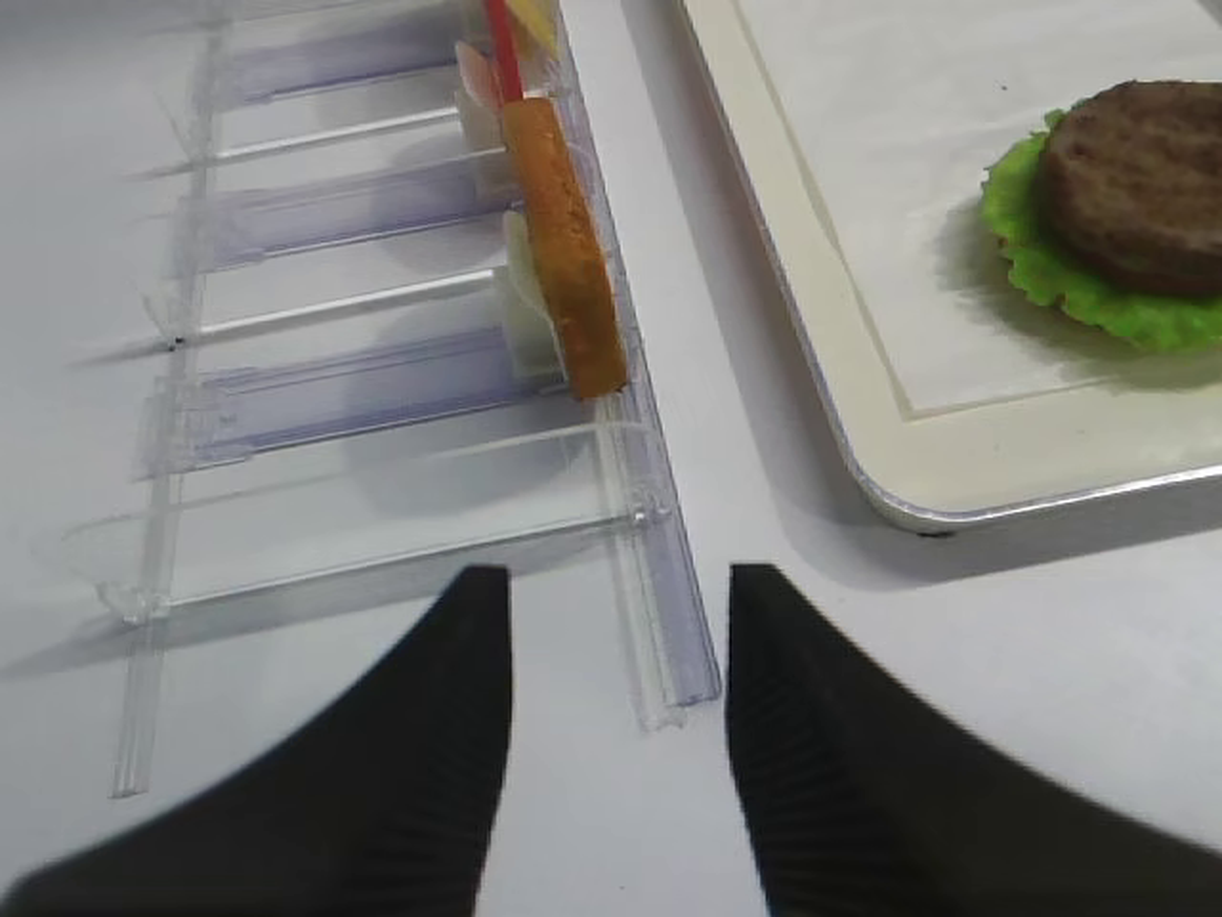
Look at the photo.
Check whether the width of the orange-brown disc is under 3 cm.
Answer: yes
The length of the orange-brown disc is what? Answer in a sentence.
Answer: It's 9.5 cm long.
